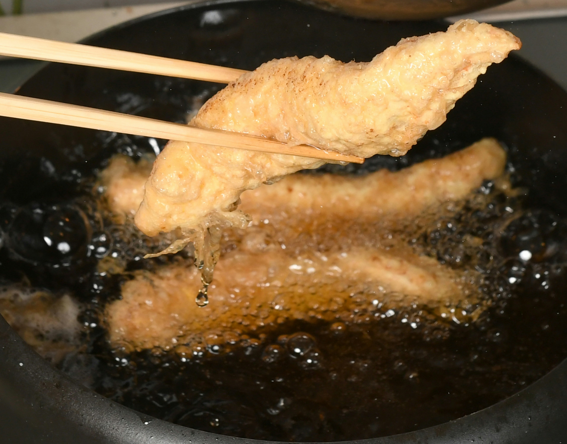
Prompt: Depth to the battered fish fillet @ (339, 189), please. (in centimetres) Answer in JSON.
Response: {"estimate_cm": 32.0}

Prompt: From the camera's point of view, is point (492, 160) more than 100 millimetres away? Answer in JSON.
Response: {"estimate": true}

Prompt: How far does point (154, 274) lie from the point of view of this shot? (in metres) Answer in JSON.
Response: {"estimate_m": 0.312}

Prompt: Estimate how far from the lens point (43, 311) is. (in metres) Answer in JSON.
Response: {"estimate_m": 0.293}

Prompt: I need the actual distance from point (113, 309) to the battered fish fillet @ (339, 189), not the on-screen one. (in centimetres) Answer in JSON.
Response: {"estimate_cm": 9.1}

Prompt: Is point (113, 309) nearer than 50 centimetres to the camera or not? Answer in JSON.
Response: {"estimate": true}

